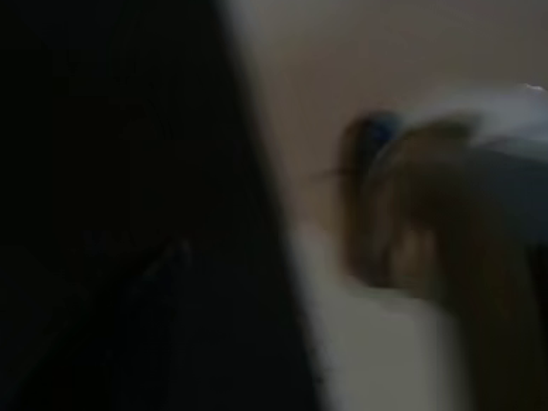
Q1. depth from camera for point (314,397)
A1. 25 inches

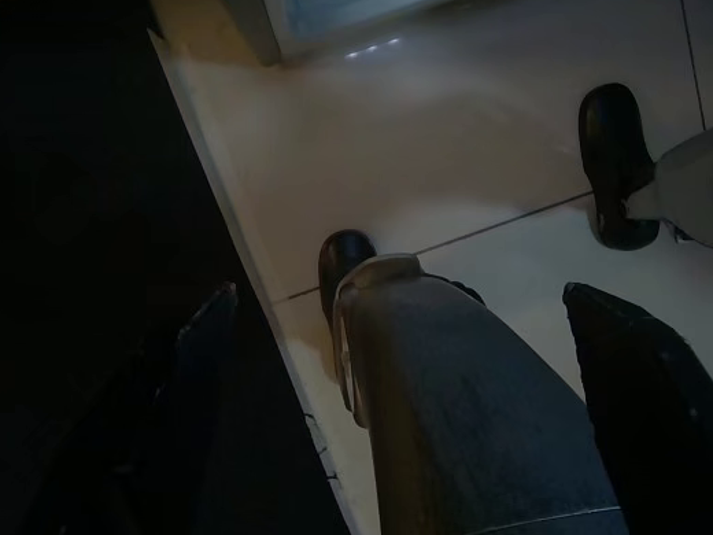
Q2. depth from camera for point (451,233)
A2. 25 inches

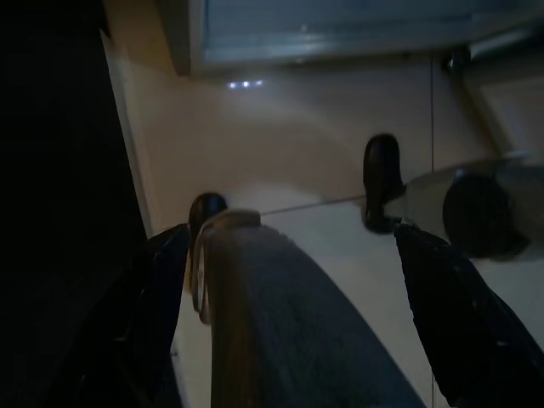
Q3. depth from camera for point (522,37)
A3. 20 inches

